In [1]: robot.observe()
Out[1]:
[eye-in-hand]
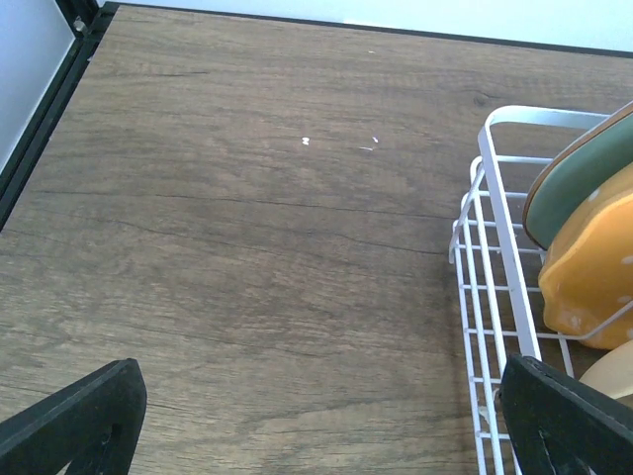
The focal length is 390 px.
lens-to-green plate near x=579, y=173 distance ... 7.7 in
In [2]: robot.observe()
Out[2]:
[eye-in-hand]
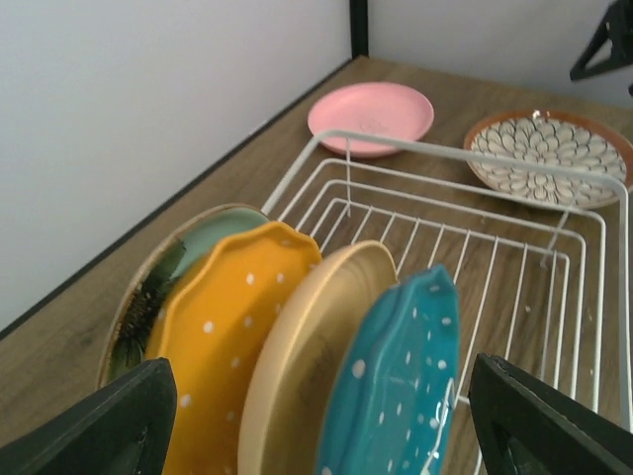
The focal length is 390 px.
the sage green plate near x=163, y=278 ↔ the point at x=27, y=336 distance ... 13.4 in
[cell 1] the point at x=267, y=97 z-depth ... 14.1 in
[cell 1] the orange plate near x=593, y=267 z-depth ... 8.2 in
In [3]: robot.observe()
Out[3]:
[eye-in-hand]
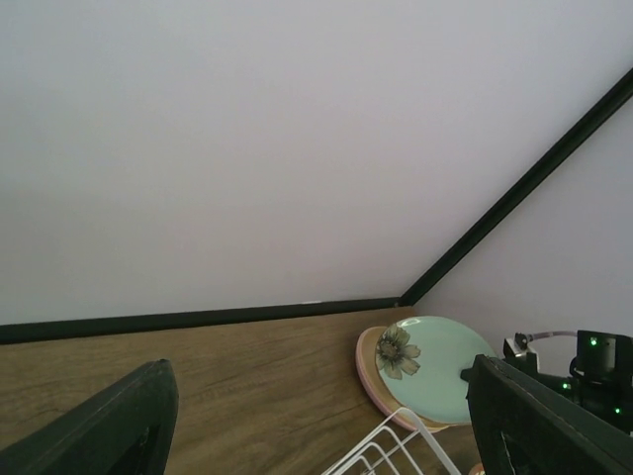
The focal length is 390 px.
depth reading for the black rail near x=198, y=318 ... 22.0 in
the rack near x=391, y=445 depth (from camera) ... 22.5 in
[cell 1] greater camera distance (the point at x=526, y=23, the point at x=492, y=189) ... the point at x=526, y=23
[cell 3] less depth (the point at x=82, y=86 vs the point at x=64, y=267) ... the point at x=82, y=86
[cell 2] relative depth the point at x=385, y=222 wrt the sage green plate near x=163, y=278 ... 10.7 in
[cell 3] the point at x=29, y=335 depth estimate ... 16.3 in
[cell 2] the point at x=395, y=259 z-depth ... 18.1 in
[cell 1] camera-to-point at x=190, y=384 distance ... 9.4 in
